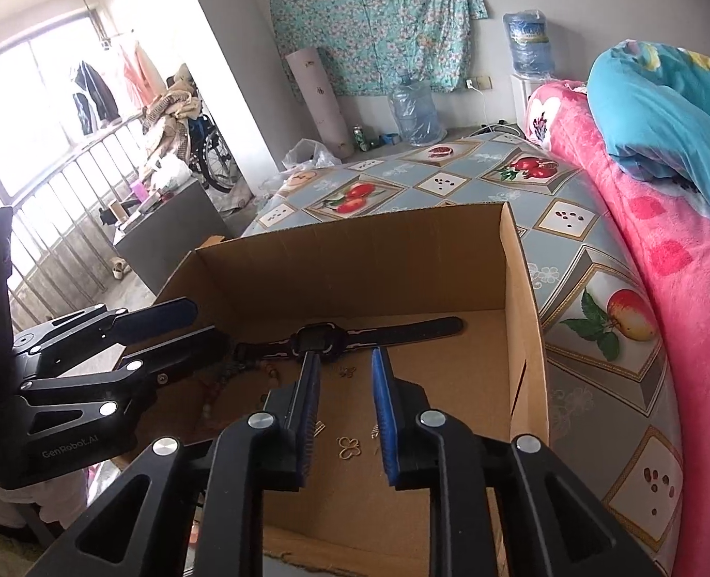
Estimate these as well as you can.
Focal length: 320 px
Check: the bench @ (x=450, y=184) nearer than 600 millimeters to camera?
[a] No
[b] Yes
b

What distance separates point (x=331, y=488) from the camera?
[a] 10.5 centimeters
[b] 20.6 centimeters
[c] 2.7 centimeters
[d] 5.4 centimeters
b

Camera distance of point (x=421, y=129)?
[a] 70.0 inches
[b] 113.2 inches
a

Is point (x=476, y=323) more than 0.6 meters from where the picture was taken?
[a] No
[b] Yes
a

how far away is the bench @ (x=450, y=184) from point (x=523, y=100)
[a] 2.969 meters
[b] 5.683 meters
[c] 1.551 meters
c

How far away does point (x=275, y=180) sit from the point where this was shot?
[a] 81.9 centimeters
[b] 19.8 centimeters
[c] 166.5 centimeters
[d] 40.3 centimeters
c

